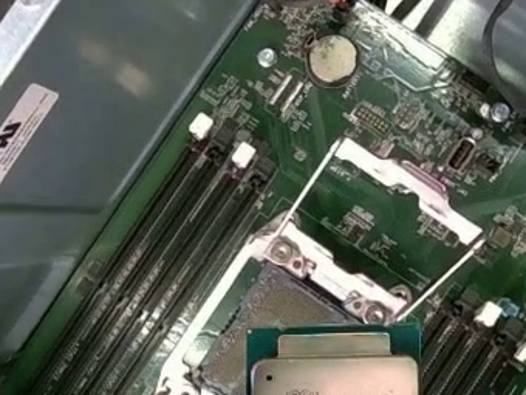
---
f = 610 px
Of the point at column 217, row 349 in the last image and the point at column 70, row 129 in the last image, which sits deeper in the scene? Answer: point at column 217, row 349 in the last image
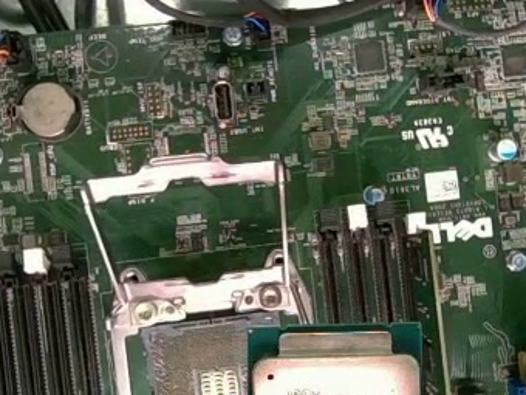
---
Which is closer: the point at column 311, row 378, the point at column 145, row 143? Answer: point at column 311, row 378
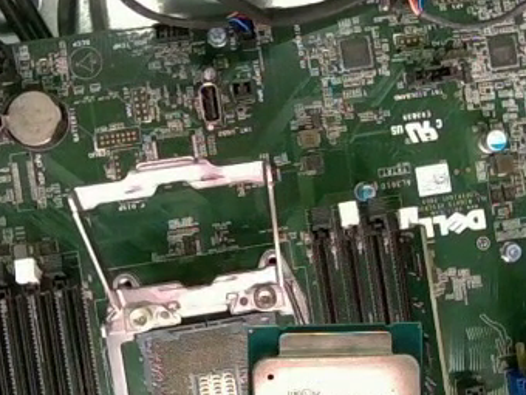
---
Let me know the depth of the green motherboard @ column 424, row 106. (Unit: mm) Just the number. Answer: 236
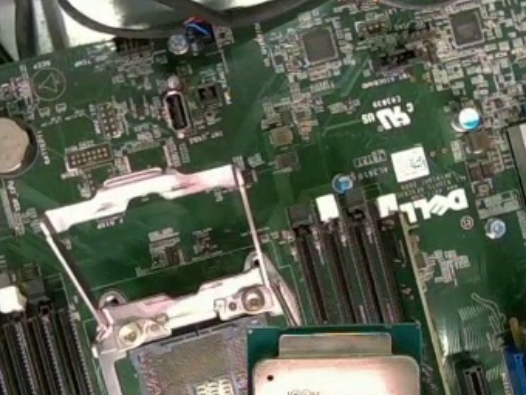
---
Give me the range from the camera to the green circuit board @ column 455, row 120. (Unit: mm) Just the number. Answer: 233
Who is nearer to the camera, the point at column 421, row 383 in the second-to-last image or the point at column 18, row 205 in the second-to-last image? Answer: point at column 421, row 383 in the second-to-last image
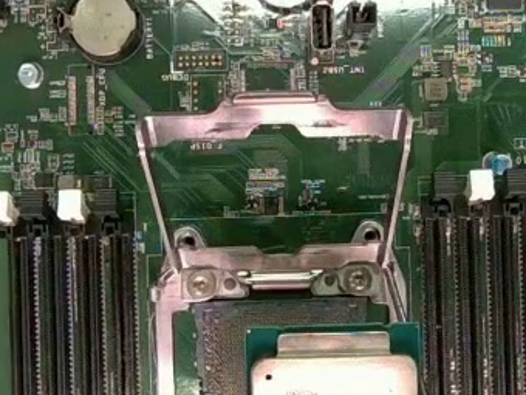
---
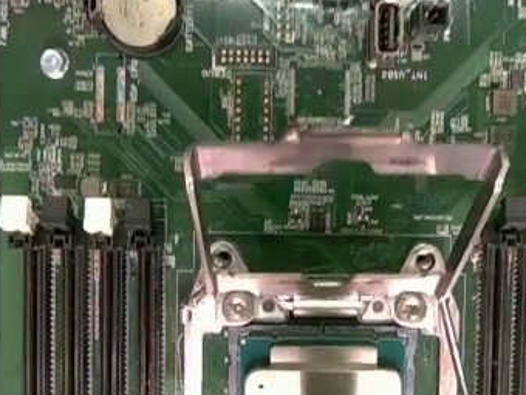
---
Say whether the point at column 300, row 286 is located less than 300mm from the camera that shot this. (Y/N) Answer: Y.
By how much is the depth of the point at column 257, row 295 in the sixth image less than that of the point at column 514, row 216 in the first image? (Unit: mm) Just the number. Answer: 86
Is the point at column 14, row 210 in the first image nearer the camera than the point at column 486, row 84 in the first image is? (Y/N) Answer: Y.
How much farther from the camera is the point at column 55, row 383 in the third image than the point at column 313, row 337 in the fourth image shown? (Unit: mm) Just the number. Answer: 69
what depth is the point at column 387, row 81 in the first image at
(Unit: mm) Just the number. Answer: 257
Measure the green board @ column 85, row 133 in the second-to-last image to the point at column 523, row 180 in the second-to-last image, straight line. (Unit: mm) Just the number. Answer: 130
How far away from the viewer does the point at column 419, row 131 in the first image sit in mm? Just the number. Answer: 256
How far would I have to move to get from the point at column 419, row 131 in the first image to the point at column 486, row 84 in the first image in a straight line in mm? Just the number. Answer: 34
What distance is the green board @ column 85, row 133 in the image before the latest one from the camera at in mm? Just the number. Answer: 191
